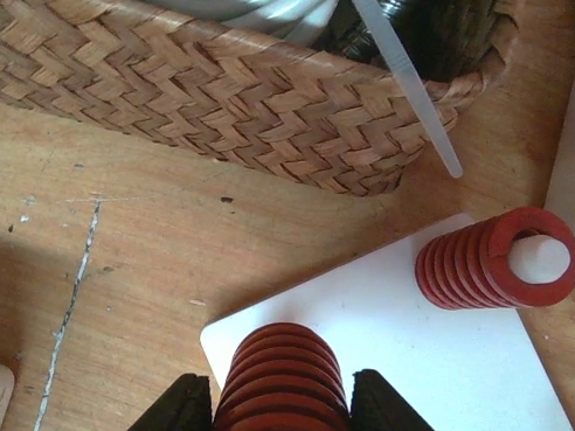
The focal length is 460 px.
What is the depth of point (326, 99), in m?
0.12
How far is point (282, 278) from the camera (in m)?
0.19
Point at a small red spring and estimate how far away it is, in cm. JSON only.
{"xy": [464, 272], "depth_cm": 14.3}
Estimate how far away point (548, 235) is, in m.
0.13
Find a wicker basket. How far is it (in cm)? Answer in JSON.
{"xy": [15, 36], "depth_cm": 12.4}
